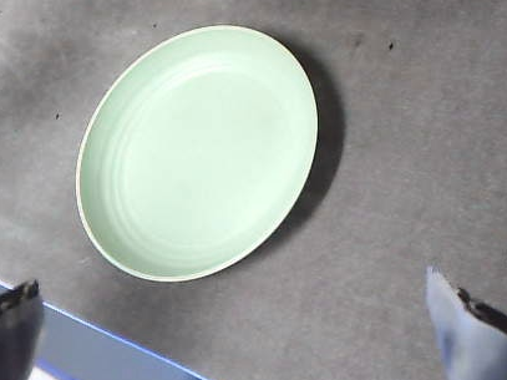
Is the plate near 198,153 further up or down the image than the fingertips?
up
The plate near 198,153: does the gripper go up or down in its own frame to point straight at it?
down
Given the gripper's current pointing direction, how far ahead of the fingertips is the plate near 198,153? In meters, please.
0.286 meters
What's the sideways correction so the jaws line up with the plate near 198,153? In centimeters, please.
3.2 centimeters left
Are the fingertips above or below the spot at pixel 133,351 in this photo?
above
